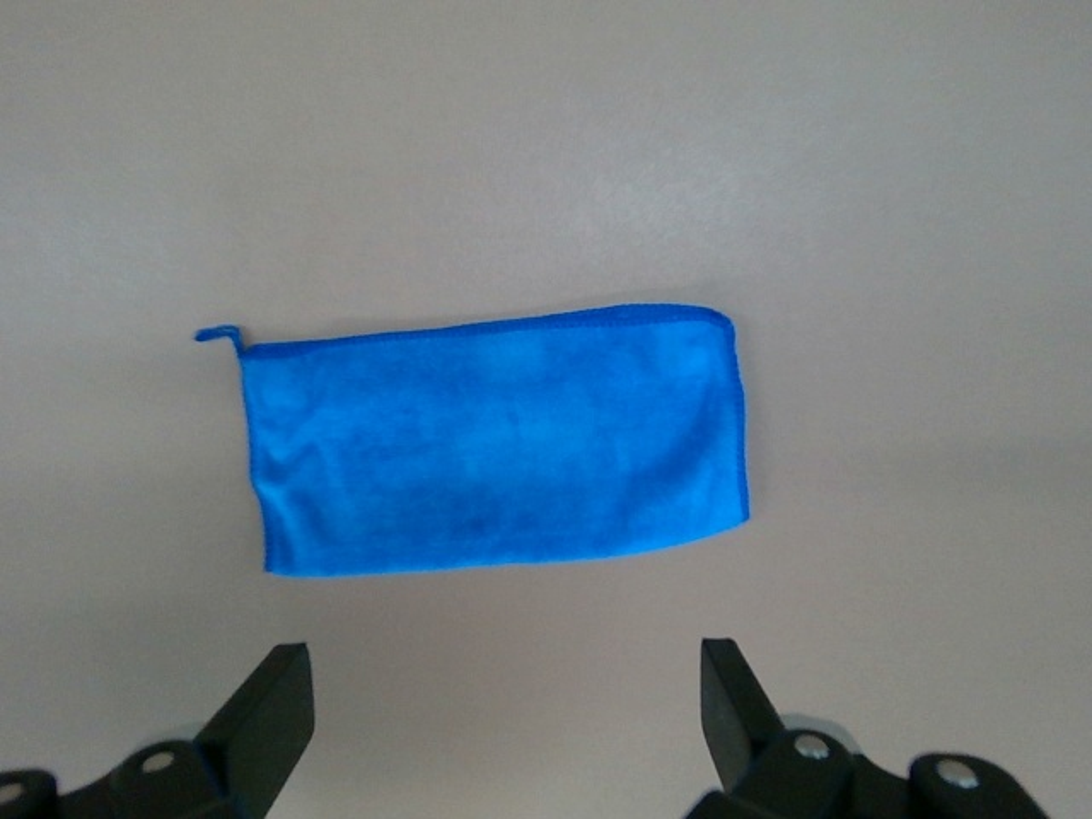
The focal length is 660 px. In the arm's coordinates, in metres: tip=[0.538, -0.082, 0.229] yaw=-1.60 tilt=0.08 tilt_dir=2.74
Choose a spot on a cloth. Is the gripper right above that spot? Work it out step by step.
Cloth: at (570, 435)
Going straight down, the gripper lands at: (539, 441)
Gap right in the picture ≈ 0.018 m
Gap up in the picture ≈ 0.004 m
Picture right, in the arm's axes = (cos(yaw), sin(yaw)) = (cos(-1.60), sin(-1.60)) = (-0.029, -1.000)
Picture up, in the arm's axes = (-sin(yaw), cos(yaw)) = (1.000, -0.029)
Move = gap right × picture right + gap up × picture up = 0.018 × (-0.029, -1.000) + 0.004 × (1.000, -0.029) = (0.003, -0.018) m
New position = tip + move = (0.538, -0.082) + (0.003, -0.018) = (0.541, -0.100) m
Distance to move = √(0.003² + (-0.018)²) = 0.018 m
Lined up (within 0.02 m)? 0.018 < 0.02, so yes
